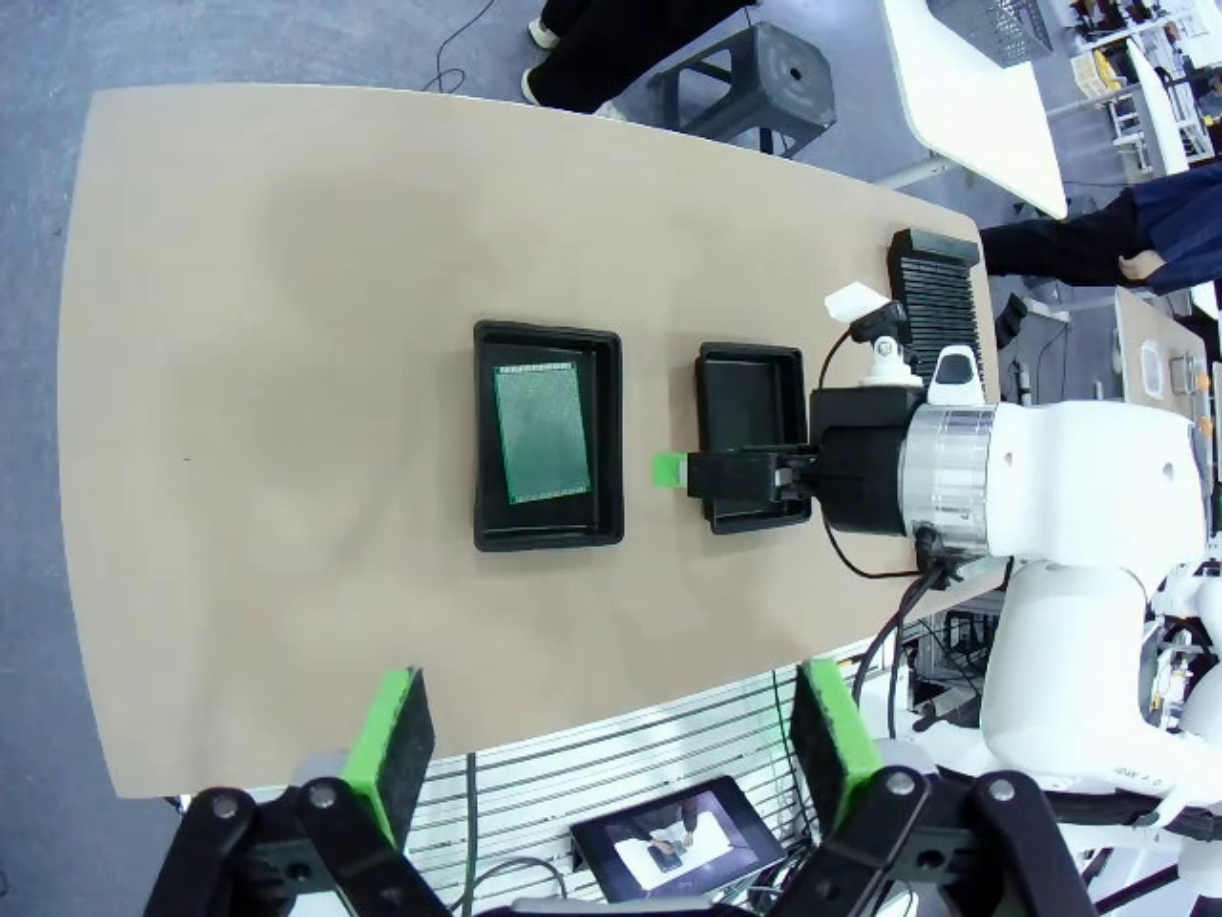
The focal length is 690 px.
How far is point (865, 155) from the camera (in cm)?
217.1
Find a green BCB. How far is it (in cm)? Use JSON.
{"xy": [539, 434], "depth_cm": 60.6}
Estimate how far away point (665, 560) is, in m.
0.670
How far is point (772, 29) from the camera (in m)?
1.402
